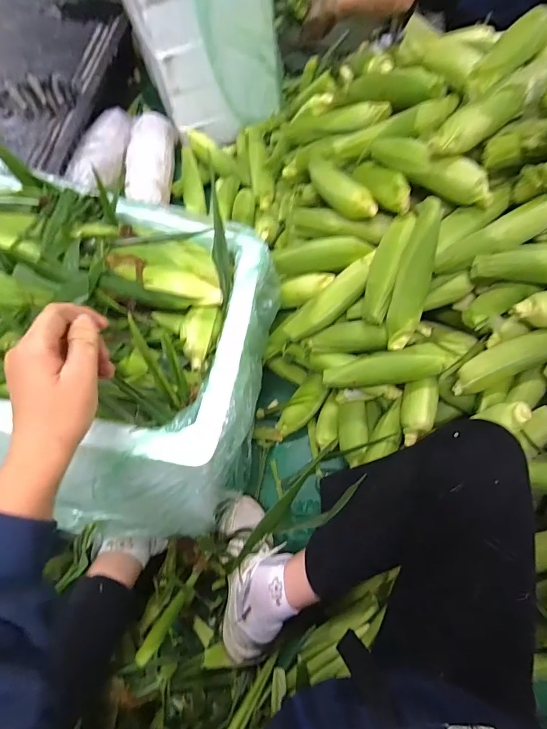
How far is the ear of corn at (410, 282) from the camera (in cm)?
64.7
